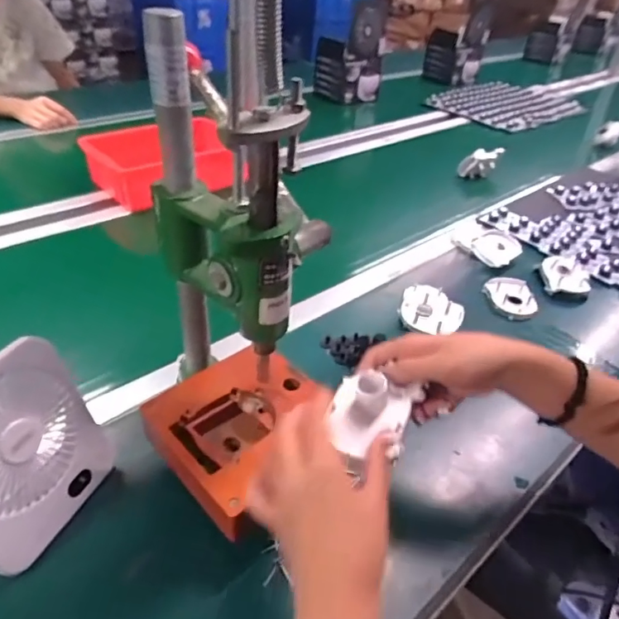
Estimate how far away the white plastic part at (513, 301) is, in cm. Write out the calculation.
Endpoints: (487, 298), (535, 298)
True span ≈ 7.3 cm
Span in the image = 535 - 487 = 48 px
Focal length ≈ 490 px
Distance from the camera = focal length · true span / span in the image = 490 · 7.3 / 48 = 74.5 cm
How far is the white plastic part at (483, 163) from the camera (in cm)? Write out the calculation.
Endpoints: (460, 177), (502, 147)
True span ≈ 11.8 cm
Span in the image = √((502 - 460)² + (177 - 147)²) = 52 px
Distance from the camera = focal length · true span / span in the image = 490 · 11.8 / 52 = 111.2 cm
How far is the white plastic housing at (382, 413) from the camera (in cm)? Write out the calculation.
Endpoints: (381, 373), (352, 458)
True span ≈ 7.6 cm
Span in the image = √((381 - 352)² + (458 - 373)²) = 90 px
Distance from the camera = focal length · true span / span in the image = 490 · 7.6 / 90 = 41.4 cm
